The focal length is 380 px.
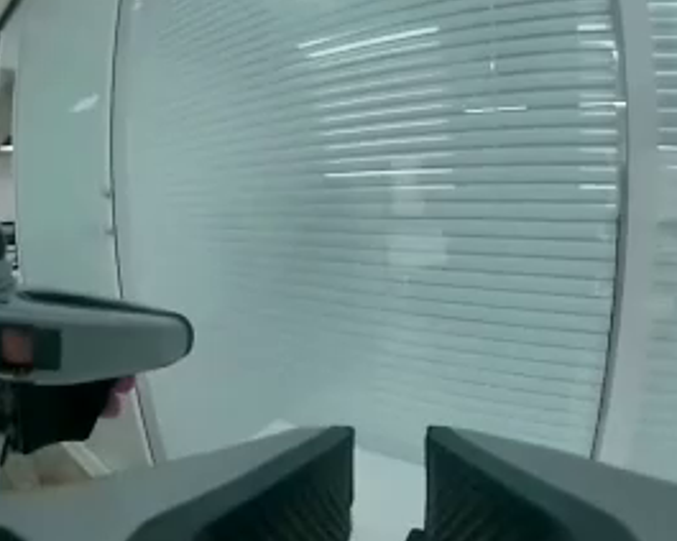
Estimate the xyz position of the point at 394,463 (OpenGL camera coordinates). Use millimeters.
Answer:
(81, -306, -573)

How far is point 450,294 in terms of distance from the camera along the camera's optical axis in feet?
1.62

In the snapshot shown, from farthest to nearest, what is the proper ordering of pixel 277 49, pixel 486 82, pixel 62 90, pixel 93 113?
pixel 62 90
pixel 93 113
pixel 277 49
pixel 486 82

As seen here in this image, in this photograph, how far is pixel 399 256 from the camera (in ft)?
1.73

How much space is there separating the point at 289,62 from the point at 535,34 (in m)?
0.38

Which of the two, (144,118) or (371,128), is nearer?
(371,128)

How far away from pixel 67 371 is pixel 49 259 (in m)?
1.49

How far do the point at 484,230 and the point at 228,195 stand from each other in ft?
1.51

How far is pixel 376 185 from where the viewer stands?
20.79 inches

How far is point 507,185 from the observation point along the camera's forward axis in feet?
1.40

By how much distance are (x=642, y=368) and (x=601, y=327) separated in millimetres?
67

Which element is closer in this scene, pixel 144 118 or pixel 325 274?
pixel 325 274

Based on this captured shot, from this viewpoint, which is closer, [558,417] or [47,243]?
[558,417]

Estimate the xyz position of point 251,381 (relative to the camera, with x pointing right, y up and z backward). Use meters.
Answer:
(-0.172, -0.216, -0.748)

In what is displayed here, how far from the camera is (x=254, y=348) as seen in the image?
0.72 meters

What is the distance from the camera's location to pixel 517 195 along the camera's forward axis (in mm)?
421

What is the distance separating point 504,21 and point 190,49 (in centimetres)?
61.2

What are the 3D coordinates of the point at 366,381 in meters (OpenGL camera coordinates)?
(0.041, -0.174, -0.594)

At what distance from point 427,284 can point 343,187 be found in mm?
188

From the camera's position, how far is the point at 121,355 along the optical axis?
17.7 cm

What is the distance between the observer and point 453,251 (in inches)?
18.93

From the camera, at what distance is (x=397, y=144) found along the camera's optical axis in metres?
0.50

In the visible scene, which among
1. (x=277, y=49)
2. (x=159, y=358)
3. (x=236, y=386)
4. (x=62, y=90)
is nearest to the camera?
(x=159, y=358)
